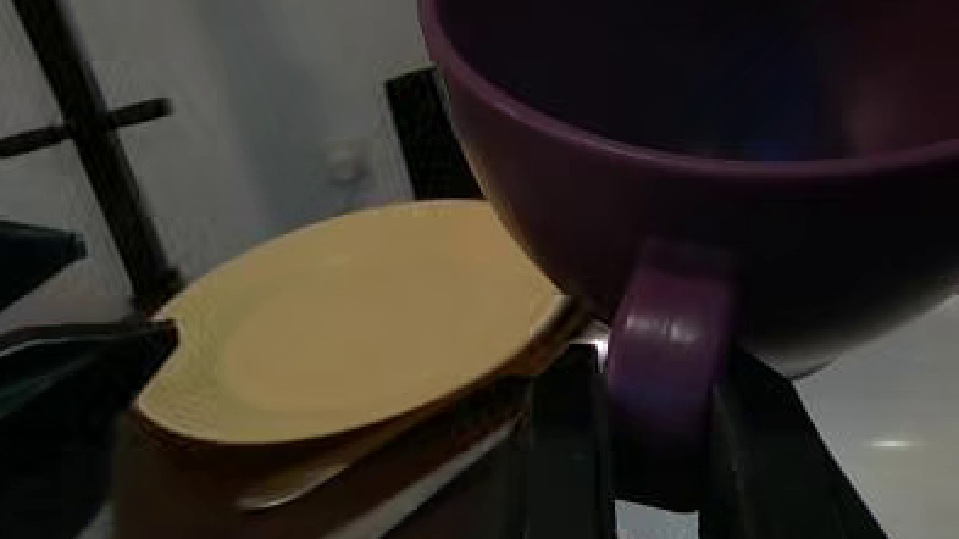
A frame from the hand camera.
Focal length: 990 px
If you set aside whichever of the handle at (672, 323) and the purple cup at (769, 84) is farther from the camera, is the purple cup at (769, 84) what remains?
no

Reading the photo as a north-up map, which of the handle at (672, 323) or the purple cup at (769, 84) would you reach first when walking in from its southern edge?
the handle

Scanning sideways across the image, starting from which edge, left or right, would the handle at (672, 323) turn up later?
left

